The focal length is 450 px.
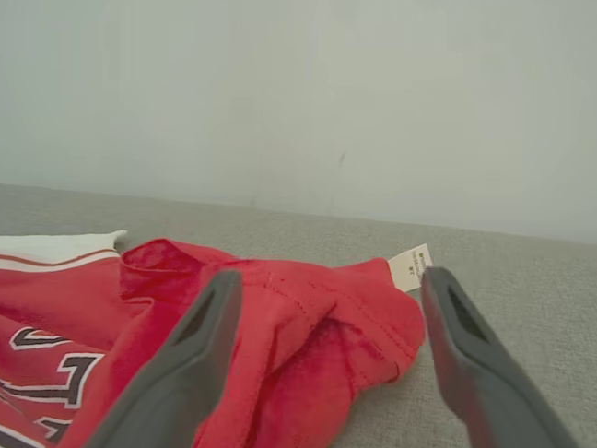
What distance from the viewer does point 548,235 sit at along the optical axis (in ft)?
1.647

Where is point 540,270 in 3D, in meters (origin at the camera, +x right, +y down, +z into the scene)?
(0.180, 0.034, 0.314)

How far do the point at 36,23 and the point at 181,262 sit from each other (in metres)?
0.522

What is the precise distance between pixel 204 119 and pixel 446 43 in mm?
298

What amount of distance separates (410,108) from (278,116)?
15.6 centimetres

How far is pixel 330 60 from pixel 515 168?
0.237 m

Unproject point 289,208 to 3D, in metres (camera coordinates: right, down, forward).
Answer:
(-0.010, -0.019, 0.602)

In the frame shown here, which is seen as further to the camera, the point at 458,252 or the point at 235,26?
the point at 235,26

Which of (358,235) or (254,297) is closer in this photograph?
(254,297)

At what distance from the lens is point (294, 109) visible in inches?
21.38

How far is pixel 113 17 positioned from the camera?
1.863 feet

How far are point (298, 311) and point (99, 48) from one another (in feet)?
1.751

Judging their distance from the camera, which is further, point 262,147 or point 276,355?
point 262,147

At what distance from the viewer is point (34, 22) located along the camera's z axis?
0.606 meters

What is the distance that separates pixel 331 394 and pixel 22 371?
163 mm

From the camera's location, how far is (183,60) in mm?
563

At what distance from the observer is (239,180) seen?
1.995 feet

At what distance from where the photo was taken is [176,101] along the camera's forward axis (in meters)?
0.588

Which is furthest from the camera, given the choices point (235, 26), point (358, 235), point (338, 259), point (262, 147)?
point (262, 147)

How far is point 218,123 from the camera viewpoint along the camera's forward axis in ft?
1.908

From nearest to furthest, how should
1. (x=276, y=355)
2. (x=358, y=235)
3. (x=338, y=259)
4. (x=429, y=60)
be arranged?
(x=276, y=355)
(x=338, y=259)
(x=358, y=235)
(x=429, y=60)

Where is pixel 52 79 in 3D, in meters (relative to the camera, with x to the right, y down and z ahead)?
(-0.318, -0.186, 0.634)

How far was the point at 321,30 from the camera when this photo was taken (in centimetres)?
49.6
